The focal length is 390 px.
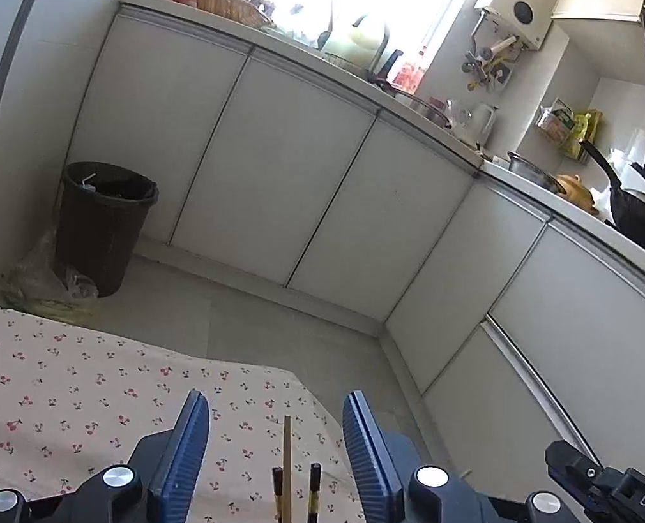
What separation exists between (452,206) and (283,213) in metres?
0.567

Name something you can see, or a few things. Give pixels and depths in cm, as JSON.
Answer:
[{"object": "cherry-print cloth", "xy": [23, 400], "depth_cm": 31.6}, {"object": "dark bin", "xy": [102, 224], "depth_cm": 80.5}]

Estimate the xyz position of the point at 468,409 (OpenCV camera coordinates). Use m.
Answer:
(0.392, 0.374, 0.934)

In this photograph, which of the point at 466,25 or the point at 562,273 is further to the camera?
the point at 466,25

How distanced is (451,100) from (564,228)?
911 millimetres

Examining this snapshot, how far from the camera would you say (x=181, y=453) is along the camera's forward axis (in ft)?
0.266

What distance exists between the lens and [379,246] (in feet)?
4.288

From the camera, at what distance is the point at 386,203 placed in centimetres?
124.0

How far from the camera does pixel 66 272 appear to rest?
805 mm

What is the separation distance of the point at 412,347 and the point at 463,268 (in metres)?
0.309

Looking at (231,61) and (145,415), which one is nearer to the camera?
(145,415)

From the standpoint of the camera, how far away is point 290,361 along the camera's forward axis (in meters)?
1.120

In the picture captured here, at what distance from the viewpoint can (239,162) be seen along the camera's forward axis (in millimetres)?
1094

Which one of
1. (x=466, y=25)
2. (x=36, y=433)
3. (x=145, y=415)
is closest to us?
(x=36, y=433)

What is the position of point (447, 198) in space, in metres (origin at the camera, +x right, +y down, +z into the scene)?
(0.420, -0.216, 1.269)

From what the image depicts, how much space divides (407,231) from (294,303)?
45.7 cm

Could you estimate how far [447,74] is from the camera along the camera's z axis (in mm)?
1605

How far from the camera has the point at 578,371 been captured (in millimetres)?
689
